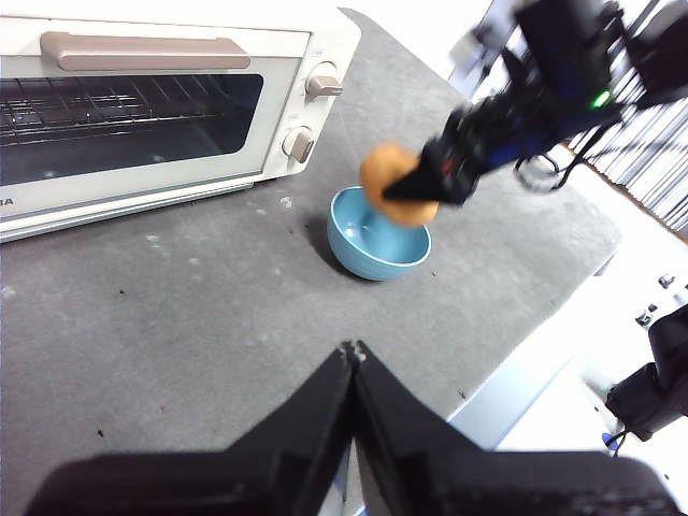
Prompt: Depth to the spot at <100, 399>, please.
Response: Roughly 34.9 cm from the viewpoint.

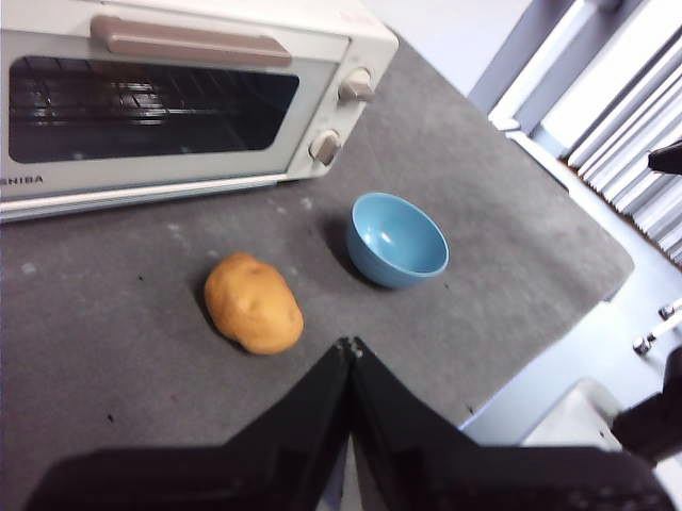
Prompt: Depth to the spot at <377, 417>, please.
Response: Roughly 8.7 cm from the viewpoint.

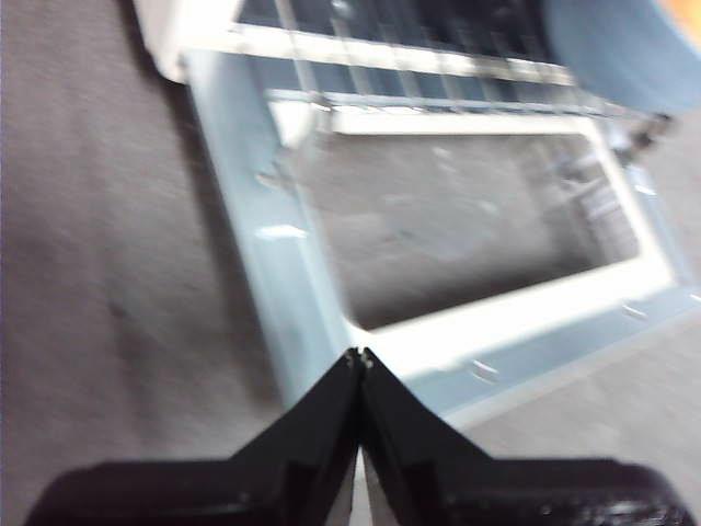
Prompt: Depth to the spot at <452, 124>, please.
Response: Roughly 26.2 cm from the viewpoint.

